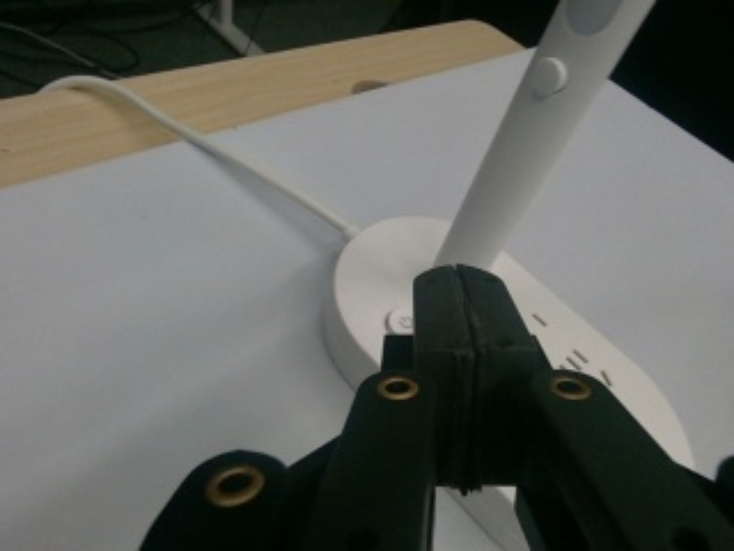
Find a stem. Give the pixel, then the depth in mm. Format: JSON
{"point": [531, 138], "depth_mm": 148}
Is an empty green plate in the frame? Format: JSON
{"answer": false}
